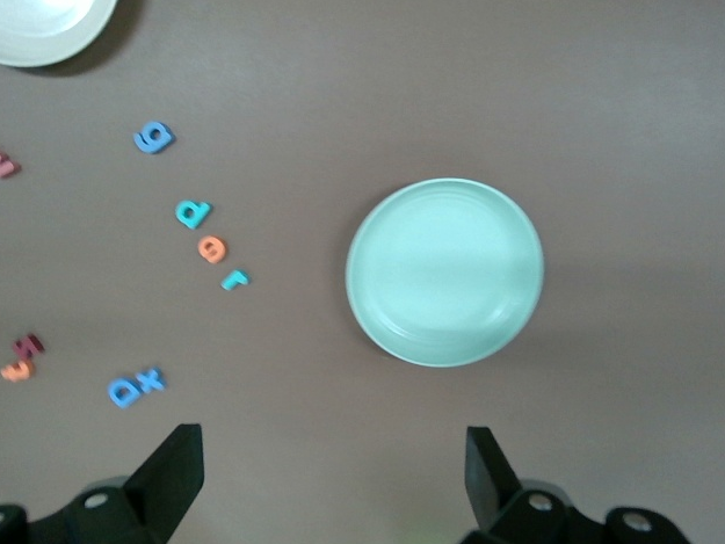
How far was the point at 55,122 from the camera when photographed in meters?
0.439

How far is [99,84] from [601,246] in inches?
21.01

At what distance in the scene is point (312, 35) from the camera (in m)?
0.422

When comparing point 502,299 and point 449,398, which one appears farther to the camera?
point 449,398

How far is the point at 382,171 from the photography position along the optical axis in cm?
45.4

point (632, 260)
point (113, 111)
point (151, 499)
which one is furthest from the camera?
point (632, 260)

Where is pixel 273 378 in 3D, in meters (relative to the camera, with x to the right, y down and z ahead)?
(-0.101, 0.121, 0.511)

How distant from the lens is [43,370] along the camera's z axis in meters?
0.506

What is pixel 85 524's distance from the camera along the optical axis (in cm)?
9.8

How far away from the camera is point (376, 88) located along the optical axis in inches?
17.10

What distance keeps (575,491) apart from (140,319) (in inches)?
22.00

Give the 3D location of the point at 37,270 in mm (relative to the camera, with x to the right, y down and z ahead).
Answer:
(-345, -1, 476)

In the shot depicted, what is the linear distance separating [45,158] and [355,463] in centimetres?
47.1

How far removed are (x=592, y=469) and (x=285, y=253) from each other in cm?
45.4

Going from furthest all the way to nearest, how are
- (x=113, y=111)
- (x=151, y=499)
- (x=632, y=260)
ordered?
1. (x=632, y=260)
2. (x=113, y=111)
3. (x=151, y=499)

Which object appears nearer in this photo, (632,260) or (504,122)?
(504,122)

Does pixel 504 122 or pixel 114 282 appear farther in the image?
pixel 114 282

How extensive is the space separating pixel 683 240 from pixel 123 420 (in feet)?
2.165

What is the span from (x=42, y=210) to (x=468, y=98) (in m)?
0.445

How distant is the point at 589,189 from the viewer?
0.460m

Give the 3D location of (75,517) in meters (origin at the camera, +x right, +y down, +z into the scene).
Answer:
(-0.064, 0.055, 0.100)

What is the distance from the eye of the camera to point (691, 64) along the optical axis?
43.0 cm

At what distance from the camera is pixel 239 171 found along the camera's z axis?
0.453m
